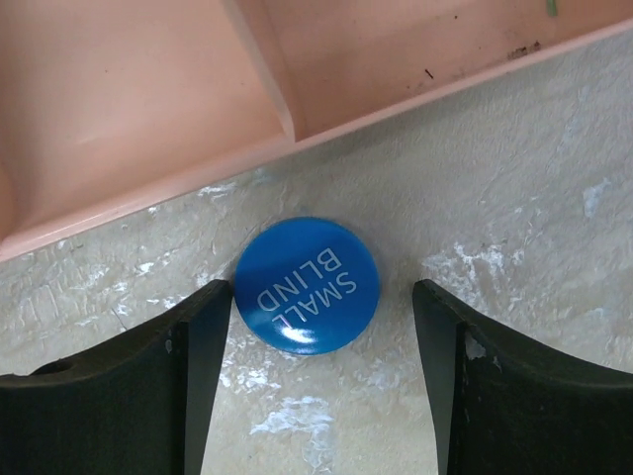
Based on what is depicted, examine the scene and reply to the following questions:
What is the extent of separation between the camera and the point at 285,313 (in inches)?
5.89

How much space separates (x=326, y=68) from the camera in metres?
0.130

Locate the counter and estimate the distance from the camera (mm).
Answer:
(591, 198), 140 mm

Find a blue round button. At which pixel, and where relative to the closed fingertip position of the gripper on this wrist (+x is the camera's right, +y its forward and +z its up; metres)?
[307,285], offset (-0.005, -0.003, 0.001)

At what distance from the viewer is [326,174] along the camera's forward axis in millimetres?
142

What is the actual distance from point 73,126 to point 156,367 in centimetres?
7.1

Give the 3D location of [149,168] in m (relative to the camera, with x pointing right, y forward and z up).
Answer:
(-0.042, 0.110, 0.017)

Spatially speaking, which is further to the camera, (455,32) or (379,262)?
(379,262)

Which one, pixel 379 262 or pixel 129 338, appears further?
pixel 379 262

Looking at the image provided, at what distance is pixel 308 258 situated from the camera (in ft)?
0.474

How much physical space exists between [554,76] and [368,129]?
0.059m

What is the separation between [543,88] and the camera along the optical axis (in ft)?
0.431

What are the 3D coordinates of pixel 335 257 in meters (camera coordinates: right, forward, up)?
(0.007, 0.144, -0.007)

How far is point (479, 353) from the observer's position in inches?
3.37

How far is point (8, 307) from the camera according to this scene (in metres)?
0.160

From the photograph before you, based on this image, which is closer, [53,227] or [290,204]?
[53,227]

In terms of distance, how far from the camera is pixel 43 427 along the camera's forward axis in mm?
53

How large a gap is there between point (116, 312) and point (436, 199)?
0.122m

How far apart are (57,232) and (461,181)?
0.118 m
